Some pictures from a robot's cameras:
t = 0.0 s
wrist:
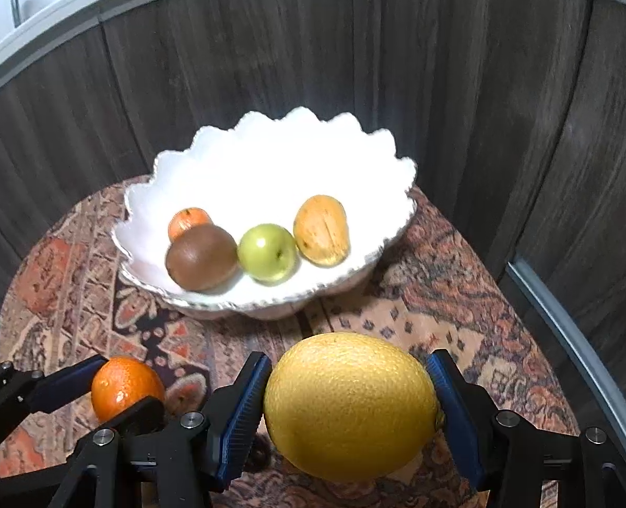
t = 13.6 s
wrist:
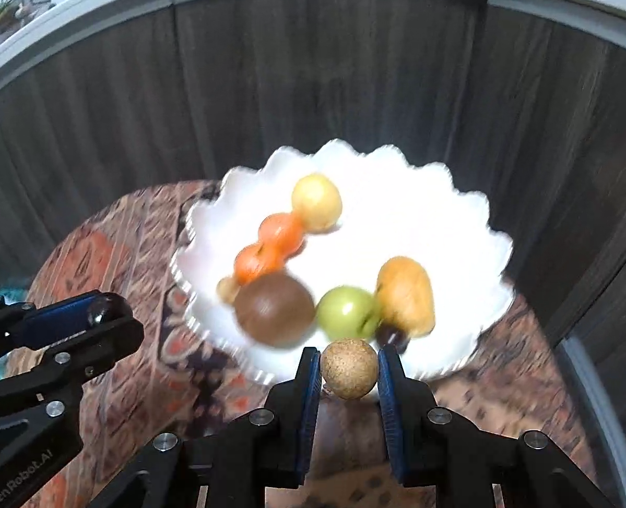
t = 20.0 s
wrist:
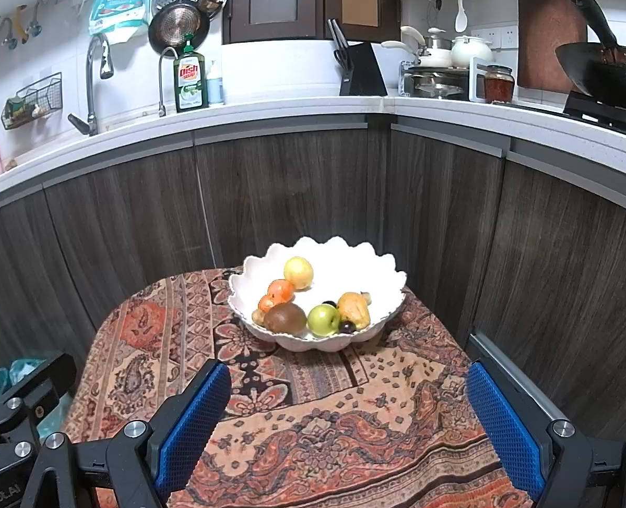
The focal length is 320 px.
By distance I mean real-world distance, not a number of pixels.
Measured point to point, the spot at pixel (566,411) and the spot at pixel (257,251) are 29 inches apart.
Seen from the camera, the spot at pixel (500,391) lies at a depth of 3 inches.
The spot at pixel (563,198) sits 12 inches from the camera.
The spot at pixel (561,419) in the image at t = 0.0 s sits 6 inches from the camera.
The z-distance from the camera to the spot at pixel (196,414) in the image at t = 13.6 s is 9 inches.
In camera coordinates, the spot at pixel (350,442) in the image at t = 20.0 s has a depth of 13 inches.
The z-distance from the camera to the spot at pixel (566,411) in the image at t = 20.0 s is 13 inches.
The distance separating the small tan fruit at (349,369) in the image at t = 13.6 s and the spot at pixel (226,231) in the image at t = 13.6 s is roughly 9 inches.
